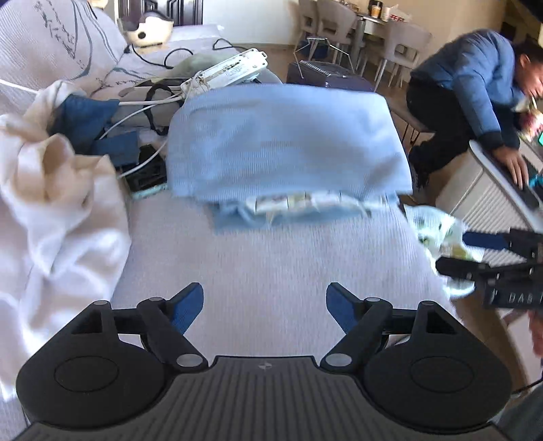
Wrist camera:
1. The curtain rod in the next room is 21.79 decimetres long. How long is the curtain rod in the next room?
The curtain rod in the next room is 21.79 decimetres long.
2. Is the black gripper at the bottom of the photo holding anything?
No, it doesn't appear to be holding anything.
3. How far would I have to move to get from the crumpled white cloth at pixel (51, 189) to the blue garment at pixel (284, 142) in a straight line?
26.3 cm
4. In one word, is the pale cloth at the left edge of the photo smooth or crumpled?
Crumpled
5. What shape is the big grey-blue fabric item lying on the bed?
It is roughly rectangular with soft, uneven edges.
